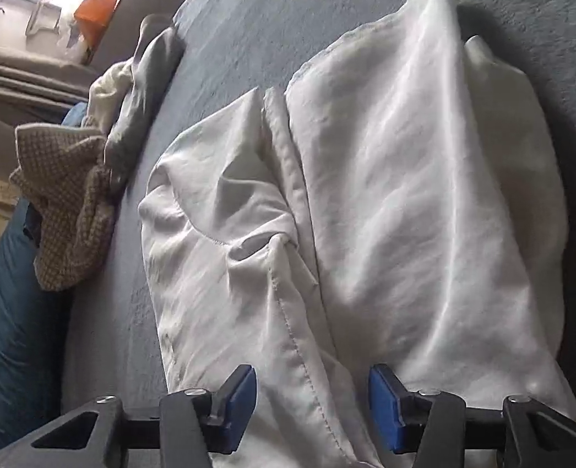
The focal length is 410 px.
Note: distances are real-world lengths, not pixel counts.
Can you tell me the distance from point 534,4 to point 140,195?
51.8cm

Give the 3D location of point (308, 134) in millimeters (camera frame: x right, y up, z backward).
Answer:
(8, 42, -169)

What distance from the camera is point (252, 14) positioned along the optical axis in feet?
1.37

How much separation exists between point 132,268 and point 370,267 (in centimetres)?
42.3

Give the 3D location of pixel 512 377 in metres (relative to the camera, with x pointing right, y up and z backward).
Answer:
(0.060, -0.038, -0.093)

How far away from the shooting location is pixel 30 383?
0.76 metres

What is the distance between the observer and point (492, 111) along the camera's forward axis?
118mm

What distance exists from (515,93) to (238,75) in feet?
1.03

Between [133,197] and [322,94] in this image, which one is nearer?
[322,94]

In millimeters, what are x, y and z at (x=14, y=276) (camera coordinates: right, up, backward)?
(-684, -87, -853)

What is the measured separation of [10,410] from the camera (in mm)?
714

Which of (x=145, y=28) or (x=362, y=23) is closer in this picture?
(x=362, y=23)

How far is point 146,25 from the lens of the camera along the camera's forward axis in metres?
0.73

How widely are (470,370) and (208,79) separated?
444 millimetres

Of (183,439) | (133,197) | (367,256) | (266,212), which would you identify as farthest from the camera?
(133,197)

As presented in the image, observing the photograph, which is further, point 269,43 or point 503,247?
point 269,43

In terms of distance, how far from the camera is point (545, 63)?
13.5 cm

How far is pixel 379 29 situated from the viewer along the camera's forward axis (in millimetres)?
164

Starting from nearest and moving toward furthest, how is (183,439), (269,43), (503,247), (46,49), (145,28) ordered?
(183,439) < (503,247) < (269,43) < (145,28) < (46,49)

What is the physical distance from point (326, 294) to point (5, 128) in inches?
77.27

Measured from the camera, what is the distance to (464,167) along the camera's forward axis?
0.11 metres

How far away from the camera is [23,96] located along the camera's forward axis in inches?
55.27

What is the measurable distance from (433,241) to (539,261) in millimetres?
35
